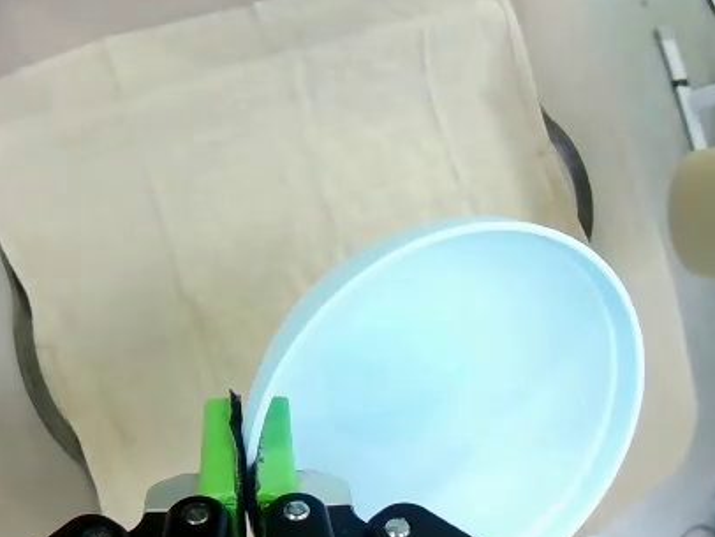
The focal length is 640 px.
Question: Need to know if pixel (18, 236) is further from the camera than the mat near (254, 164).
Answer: no

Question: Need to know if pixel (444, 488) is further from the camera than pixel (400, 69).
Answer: no

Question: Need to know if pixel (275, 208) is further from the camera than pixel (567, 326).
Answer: yes

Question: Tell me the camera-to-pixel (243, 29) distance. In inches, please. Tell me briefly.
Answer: Estimated at 16.5 in.

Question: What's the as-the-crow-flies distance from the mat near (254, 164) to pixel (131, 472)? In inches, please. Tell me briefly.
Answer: Roughly 8.5 in.

